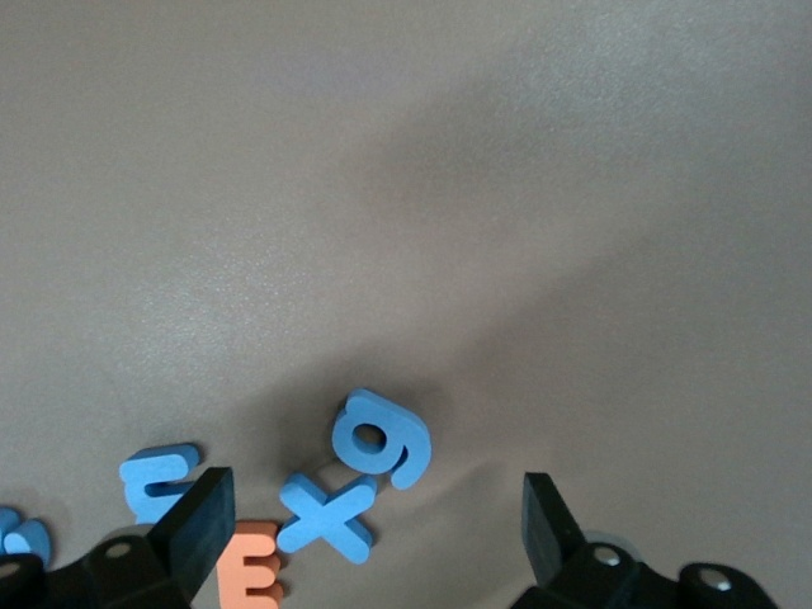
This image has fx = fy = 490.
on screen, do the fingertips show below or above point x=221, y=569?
above
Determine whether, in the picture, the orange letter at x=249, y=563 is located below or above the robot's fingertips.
below
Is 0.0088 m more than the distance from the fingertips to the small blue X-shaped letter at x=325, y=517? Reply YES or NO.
NO
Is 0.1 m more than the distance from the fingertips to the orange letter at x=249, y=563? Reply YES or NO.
YES
